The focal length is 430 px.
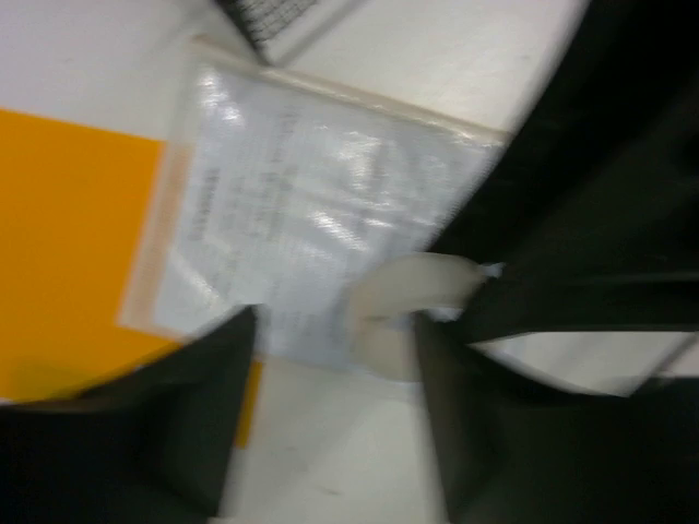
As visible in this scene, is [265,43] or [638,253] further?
[265,43]

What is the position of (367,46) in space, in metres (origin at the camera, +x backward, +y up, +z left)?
(-0.341, 0.178, -0.012)

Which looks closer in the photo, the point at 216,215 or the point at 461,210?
the point at 461,210

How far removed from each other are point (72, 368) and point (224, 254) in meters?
0.162

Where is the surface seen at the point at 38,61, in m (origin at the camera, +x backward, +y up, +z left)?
(-0.341, 0.167, 0.253)

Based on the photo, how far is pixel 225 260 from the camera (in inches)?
13.74

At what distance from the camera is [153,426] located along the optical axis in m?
0.068

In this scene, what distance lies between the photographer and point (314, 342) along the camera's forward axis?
0.355 metres

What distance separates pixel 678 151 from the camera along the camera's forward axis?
0.265 ft

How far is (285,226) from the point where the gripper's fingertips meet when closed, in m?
0.210

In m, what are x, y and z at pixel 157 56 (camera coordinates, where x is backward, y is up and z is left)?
(-0.341, 0.171, 0.157)

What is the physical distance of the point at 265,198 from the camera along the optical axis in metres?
0.346

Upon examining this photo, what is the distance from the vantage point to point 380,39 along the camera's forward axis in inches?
13.40

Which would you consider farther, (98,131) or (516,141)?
(98,131)

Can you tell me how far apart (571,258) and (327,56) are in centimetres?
30.0

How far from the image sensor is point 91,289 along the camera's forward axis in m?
0.351

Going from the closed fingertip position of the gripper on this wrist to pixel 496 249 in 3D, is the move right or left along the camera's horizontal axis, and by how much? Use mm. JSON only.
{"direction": "right", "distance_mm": 54}

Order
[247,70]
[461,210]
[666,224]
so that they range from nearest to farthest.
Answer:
[666,224] → [461,210] → [247,70]

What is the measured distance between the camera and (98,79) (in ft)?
1.121

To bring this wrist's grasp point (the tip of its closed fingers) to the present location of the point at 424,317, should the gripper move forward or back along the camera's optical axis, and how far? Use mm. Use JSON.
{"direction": "back", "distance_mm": 20}

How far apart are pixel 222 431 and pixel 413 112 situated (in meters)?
0.302

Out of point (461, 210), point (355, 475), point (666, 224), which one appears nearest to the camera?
point (666, 224)

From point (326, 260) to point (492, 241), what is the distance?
223 millimetres

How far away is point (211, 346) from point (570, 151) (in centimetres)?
10.7

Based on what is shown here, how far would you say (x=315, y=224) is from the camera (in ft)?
1.143

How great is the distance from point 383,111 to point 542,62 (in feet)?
0.441

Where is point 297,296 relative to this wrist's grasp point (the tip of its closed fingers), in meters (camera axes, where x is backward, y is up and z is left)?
(-0.203, -0.007, 0.039)
